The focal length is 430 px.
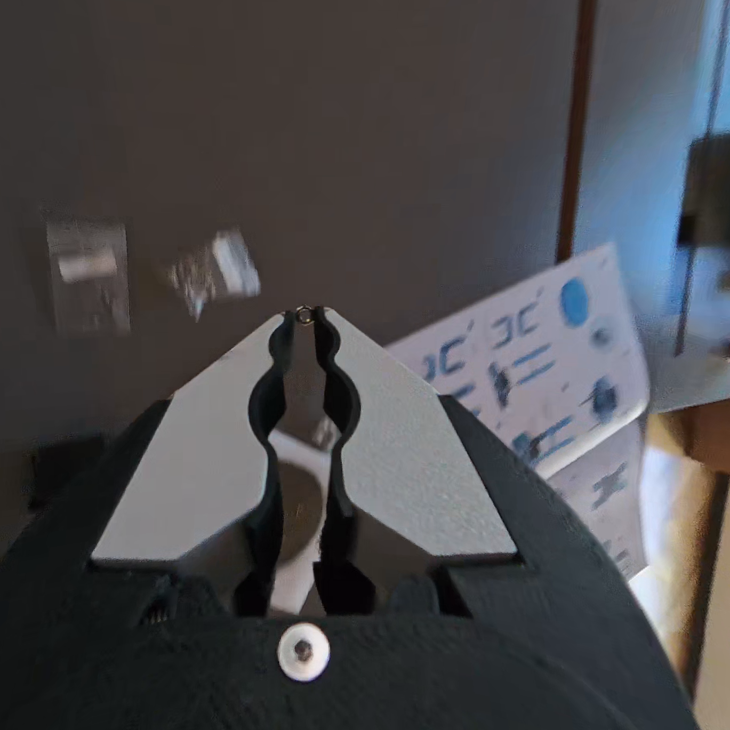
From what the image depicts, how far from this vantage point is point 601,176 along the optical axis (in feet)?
1.424

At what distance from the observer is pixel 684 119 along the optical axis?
47.8 cm

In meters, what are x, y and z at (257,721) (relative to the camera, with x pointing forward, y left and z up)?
(0.045, 0.012, -0.037)

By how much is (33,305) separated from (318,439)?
207mm

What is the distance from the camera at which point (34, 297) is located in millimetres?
221

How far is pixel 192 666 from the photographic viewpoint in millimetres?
48

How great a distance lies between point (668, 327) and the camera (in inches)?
49.54

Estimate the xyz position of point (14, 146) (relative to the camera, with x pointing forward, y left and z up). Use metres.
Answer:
(0.204, 0.190, 0.118)

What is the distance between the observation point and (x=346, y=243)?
0.314 m

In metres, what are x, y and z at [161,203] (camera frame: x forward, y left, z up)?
(0.246, 0.127, 0.099)

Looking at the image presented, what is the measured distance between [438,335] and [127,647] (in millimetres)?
339

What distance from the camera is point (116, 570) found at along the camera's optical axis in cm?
6.0

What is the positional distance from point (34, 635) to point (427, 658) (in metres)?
0.049

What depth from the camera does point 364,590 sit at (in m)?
0.355

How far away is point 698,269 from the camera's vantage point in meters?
1.274
